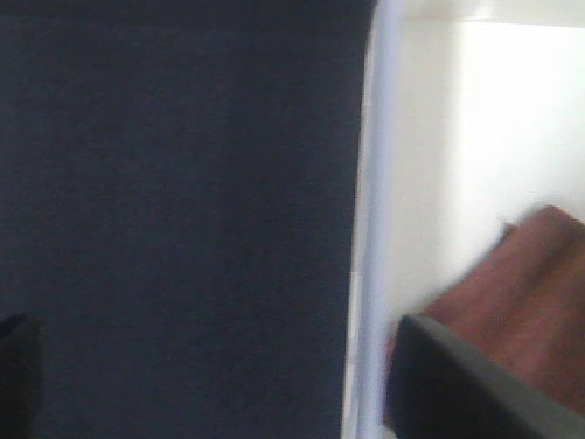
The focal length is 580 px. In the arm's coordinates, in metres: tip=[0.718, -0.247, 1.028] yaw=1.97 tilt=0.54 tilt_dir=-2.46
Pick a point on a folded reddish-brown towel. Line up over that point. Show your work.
Folded reddish-brown towel: pixel (520, 299)
Going straight down, the gripper lands at: (273, 315)
Gap right in the image ≈ 0.154 m
Gap up in the image ≈ 0.012 m
Image right, in the arm's axes = (cos(yaw), sin(yaw)) = (cos(1.97), sin(1.97)) = (-0.389, 0.921)
Image up, in the arm's axes = (-sin(yaw), cos(yaw)) = (-0.921, -0.389)
Move = gap right × image right + gap up × image up = 0.154 × (-0.389, 0.921) + 0.012 × (-0.921, -0.389) = (-0.071, 0.137) m
Goal = tip + move = (0.718, -0.247) + (-0.071, 0.137) = (0.647, -0.110) m
Distance to move = √((-0.071)² + 0.137²) = 0.154 m
Lined up before the move (within 0.02 m)? 0.154 ≥ 0.02, so no
